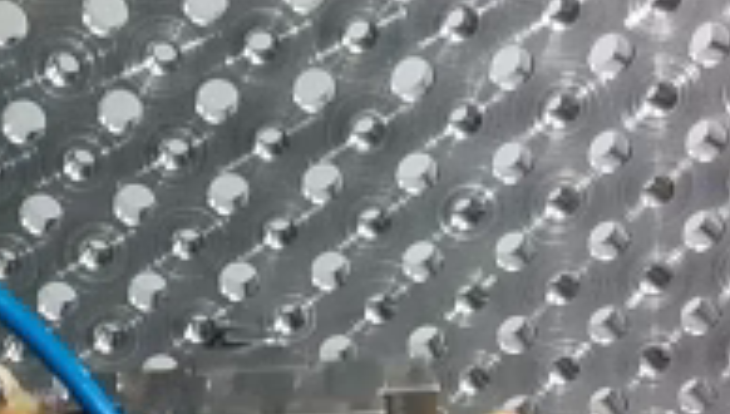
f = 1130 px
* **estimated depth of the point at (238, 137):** 23.9 cm
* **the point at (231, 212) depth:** 24.4 cm
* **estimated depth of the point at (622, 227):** 25.7 cm
